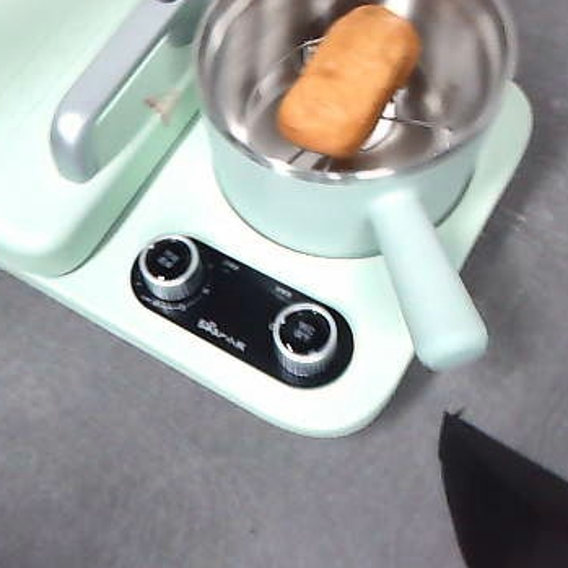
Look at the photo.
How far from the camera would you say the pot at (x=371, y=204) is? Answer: about 14.1in
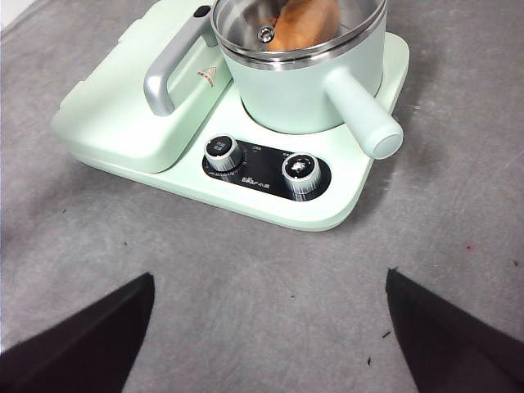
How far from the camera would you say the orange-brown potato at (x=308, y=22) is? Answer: about 13.1in
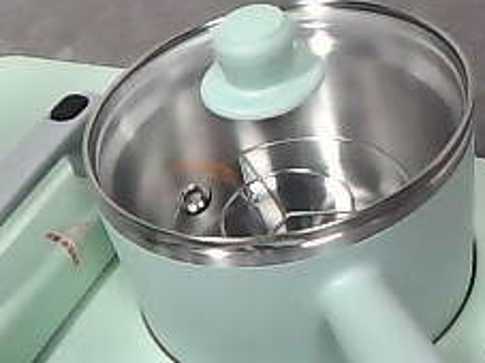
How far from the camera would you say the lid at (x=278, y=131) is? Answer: about 15.7in
